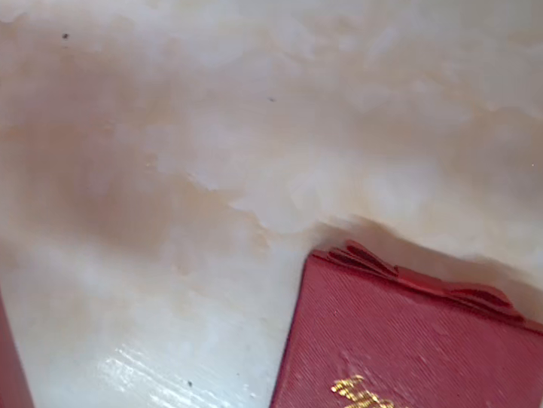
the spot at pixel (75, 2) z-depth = 238 mm
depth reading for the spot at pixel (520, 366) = 198 mm
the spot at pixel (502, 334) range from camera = 198 mm
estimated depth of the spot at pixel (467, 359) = 200 mm
